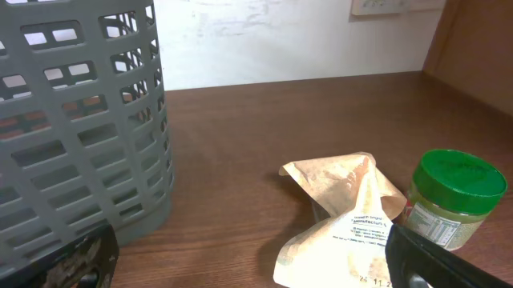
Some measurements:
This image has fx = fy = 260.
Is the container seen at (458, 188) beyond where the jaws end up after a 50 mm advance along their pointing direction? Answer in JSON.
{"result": true}

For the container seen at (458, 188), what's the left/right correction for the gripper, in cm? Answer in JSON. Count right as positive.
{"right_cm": 17.2}

